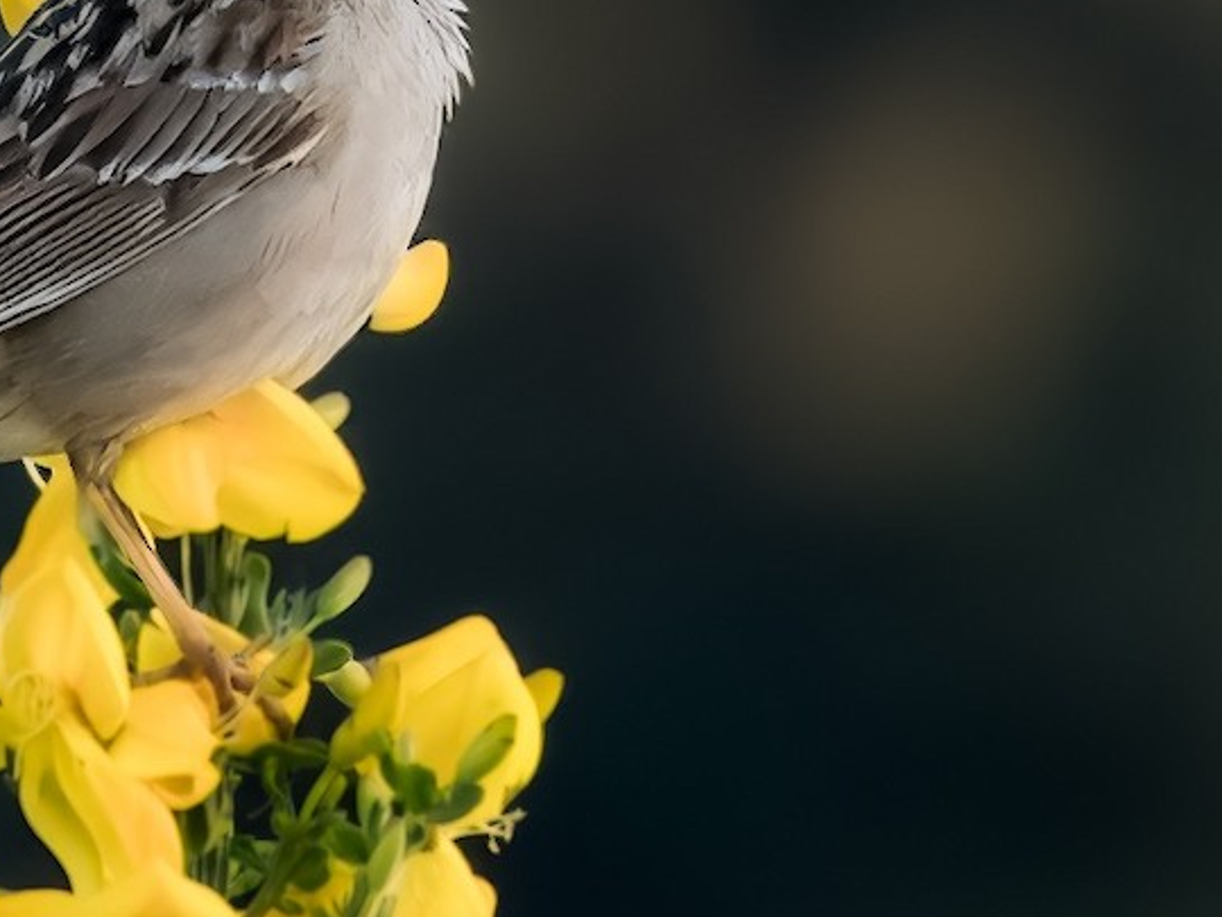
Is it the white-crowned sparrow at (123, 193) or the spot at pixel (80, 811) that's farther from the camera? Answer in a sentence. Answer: When the white-crowned sparrow at (123, 193) and the spot at pixel (80, 811) are compared by camera distance, the farther is the white-crowned sparrow at (123, 193).
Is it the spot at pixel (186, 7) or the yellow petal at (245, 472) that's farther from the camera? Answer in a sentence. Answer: When the spot at pixel (186, 7) and the yellow petal at (245, 472) are compared by camera distance, the farther is the spot at pixel (186, 7).
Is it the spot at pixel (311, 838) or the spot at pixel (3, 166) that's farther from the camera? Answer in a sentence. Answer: When the spot at pixel (311, 838) and the spot at pixel (3, 166) are compared by camera distance, the farther is the spot at pixel (3, 166).
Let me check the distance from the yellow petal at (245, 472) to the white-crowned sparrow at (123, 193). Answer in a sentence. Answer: The direct distance between the yellow petal at (245, 472) and the white-crowned sparrow at (123, 193) works out to 149 millimeters.
